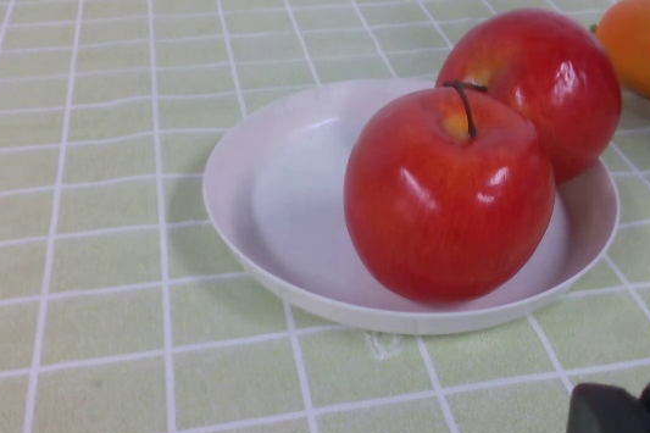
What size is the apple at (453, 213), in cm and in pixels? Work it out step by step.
Actual size ≈ 8.0 cm
Edge pixels: (422, 89), (474, 297)
Size in the image = √((474 − 422)² + (297 − 89)²) = 214 px
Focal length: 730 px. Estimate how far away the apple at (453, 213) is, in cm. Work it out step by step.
Depth = focal length × actual size ÷ size in the image = 730 × 8.0 ÷ 214 = 27.3 cm
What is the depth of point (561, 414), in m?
0.26
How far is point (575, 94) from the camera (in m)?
0.30
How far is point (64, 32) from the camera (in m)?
0.49
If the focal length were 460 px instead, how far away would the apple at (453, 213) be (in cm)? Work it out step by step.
Depth = focal length × actual size ÷ size in the image = 460 × 8.0 ÷ 214 = 17.2 cm
